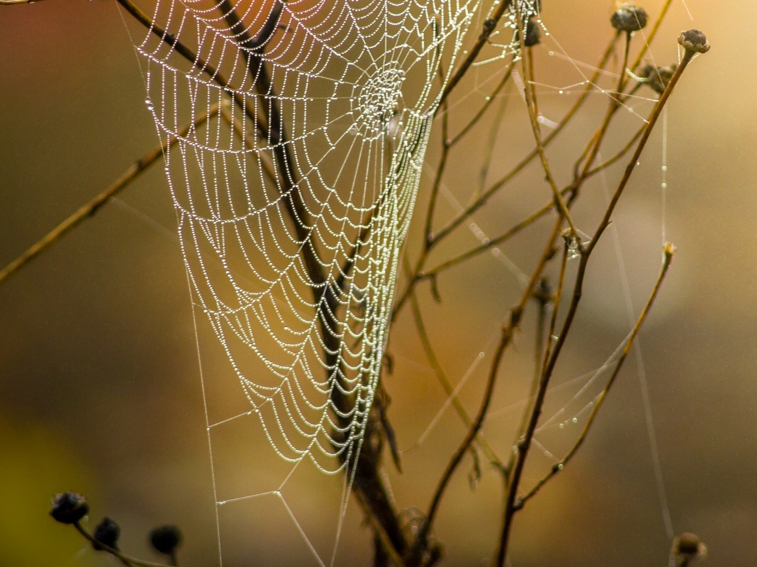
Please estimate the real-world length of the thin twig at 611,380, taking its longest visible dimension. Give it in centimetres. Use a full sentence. The true length of the thin twig at 611,380, not its pixel size, is 11.0 centimetres.
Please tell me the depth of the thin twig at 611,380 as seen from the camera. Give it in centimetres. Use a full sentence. The range from the camera to the thin twig at 611,380 is 38.0 centimetres.
